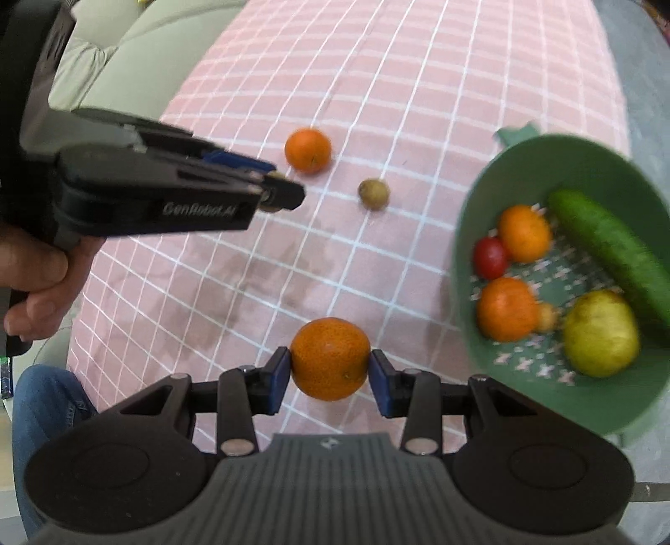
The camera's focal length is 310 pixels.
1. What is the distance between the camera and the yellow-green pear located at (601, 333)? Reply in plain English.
The depth of the yellow-green pear located at (601, 333) is 14.5 cm.
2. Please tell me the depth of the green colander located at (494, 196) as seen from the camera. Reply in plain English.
The z-distance from the camera to the green colander located at (494, 196) is 18.4 cm.
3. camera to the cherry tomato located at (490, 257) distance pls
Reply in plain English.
Measured from the camera, the cherry tomato located at (490, 257) is 19.8 cm away.
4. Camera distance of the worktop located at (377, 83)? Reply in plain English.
The estimated depth of the worktop located at (377, 83) from the camera is 28.2 cm.
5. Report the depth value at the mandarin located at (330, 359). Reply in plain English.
Relative to the camera, the mandarin located at (330, 359) sits at a depth of 13.2 cm.
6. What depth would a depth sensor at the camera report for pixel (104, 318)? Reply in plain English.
Pixel (104, 318) is at a depth of 34.5 cm.
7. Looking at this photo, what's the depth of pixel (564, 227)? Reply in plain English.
The z-distance from the camera to pixel (564, 227) is 18.6 cm.
